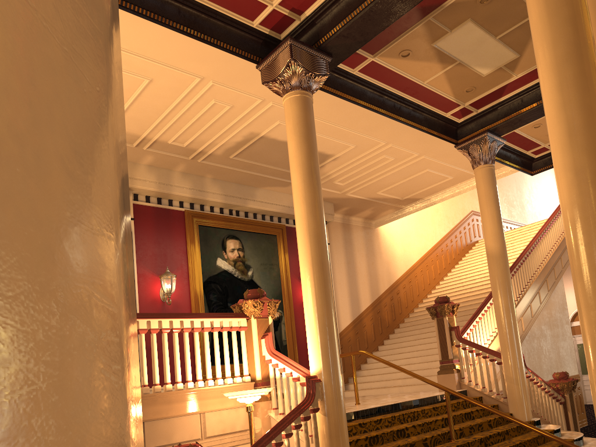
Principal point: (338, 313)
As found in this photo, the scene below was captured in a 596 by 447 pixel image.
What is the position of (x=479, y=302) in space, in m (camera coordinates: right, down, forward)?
(3.64, -0.27, 12.97)

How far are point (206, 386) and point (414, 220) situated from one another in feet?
37.2

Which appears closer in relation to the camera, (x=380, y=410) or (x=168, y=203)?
(x=380, y=410)

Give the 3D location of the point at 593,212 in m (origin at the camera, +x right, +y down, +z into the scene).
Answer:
(1.51, -0.60, 3.00)

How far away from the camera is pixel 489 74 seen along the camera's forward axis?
296 inches

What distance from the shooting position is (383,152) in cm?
1002

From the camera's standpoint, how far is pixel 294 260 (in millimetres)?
11944

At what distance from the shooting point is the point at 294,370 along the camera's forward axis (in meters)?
6.00

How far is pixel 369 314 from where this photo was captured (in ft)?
45.2

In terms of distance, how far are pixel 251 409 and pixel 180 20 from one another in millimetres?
4258

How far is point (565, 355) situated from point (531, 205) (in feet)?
36.4

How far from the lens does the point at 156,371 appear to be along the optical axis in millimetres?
5578

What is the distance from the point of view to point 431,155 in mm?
10472

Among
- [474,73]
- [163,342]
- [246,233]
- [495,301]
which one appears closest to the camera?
[163,342]

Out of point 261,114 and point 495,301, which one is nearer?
point 261,114

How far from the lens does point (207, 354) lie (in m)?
6.04

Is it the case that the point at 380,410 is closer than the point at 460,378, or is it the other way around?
the point at 380,410

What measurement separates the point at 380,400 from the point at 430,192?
6.07m

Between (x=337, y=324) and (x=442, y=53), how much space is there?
7260mm

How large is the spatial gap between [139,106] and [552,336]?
34.4ft

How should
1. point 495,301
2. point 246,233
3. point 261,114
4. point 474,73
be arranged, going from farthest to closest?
point 246,233
point 495,301
point 261,114
point 474,73

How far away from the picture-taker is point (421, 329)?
13373mm

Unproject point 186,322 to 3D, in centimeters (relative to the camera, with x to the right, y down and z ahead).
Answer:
(-176, 10, 591)
